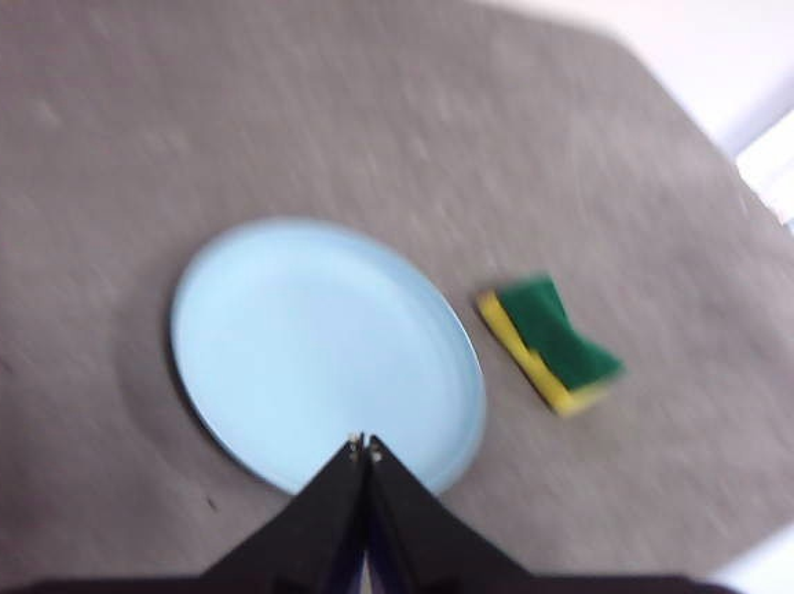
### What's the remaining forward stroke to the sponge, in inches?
About 12.1 in along the axis.

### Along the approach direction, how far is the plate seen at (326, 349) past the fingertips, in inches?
About 10.1 in along the axis.

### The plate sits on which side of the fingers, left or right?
Left!

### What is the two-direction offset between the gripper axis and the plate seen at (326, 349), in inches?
Move the gripper 0.9 in to the left and 3.2 in down.

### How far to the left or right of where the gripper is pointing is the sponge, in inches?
It's 5.4 in to the right.

